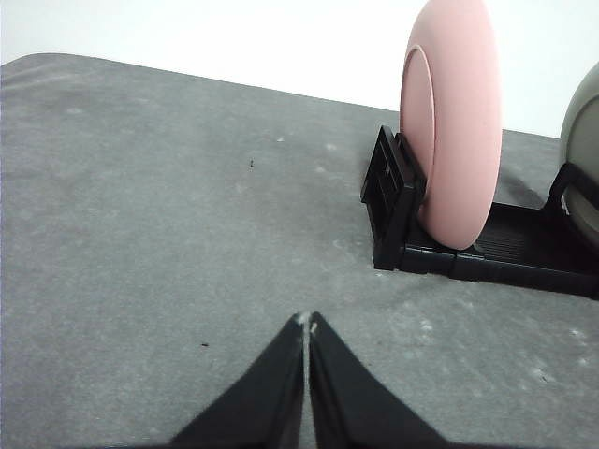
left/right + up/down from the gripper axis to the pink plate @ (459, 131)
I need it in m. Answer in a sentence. Aligning the claw with the pink plate @ (459, 131) in the gripper's own frame takes 0.093 m right and 0.033 m up.
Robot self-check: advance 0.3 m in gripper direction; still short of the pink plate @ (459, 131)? No
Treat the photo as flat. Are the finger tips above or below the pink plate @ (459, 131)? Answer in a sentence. The finger tips appear below the pink plate @ (459, 131) in the photo.
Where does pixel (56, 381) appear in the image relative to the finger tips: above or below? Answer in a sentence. Pixel (56, 381) appears below the finger tips in the image.
